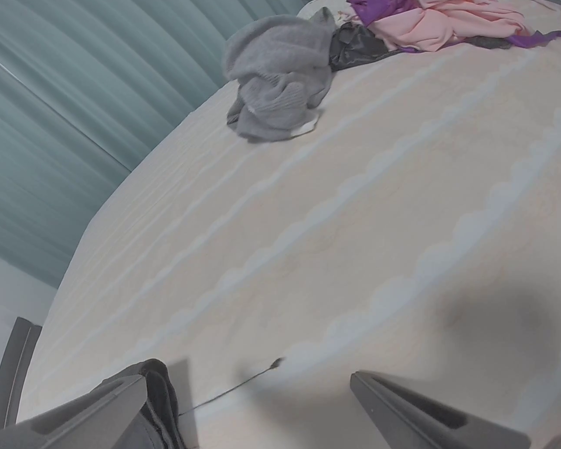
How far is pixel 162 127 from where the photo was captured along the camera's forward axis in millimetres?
1258

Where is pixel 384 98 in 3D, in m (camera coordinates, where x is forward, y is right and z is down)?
(0.214, 0.106, -0.128)

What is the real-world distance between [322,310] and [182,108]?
148.1 cm

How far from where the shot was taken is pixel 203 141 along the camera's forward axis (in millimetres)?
459

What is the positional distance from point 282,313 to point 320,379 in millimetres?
44

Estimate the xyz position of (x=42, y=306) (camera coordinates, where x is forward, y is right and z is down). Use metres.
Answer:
(1.338, -2.274, 0.687)

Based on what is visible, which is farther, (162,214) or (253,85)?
(162,214)

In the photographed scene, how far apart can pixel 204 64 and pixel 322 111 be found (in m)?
1.275

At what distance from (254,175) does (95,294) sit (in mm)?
360

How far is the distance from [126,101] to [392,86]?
1452 millimetres

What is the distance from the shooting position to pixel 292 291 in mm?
132

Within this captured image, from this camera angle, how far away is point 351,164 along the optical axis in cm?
17.6

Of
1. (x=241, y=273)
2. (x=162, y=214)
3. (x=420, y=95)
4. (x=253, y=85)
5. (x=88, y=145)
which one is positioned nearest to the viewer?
(x=241, y=273)

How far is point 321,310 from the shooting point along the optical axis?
0.379ft

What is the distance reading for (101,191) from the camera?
1.307 meters

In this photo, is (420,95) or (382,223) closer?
(382,223)

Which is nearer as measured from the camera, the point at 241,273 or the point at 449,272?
the point at 449,272

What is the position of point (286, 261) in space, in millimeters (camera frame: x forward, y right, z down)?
(148, 4, 24)

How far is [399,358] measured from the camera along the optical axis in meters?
0.083

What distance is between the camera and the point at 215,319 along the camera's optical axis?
14.6cm

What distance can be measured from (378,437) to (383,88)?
29.3 centimetres

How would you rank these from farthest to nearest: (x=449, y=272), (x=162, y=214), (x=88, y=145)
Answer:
(x=88, y=145), (x=162, y=214), (x=449, y=272)

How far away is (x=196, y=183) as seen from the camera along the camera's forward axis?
32.4cm
